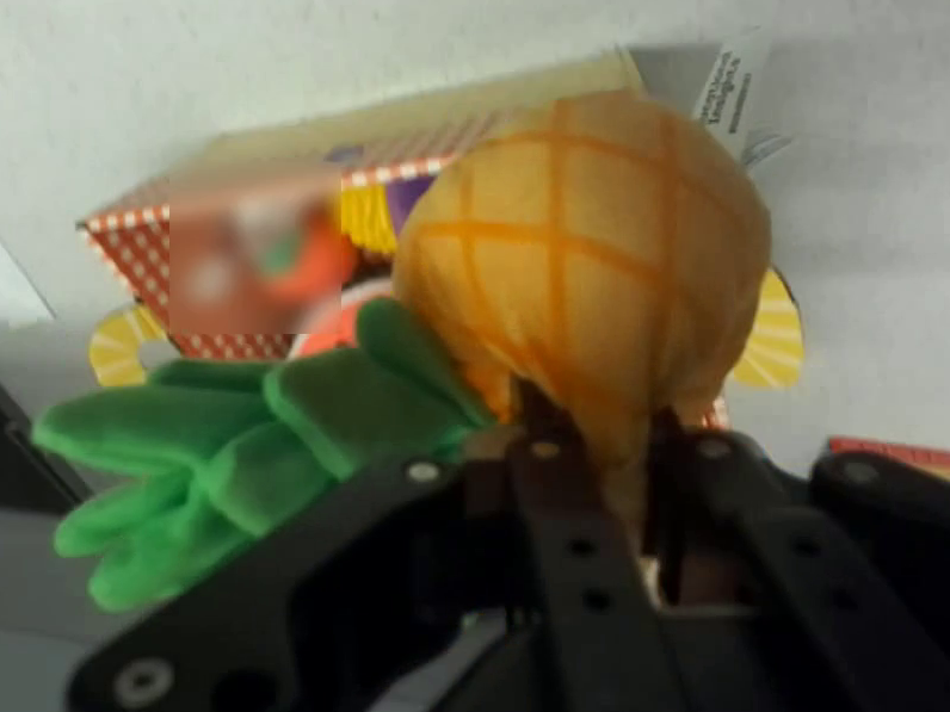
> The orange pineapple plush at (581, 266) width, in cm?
It's about 6.3 cm across.
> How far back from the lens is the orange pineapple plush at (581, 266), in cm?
14.8 cm from the camera.
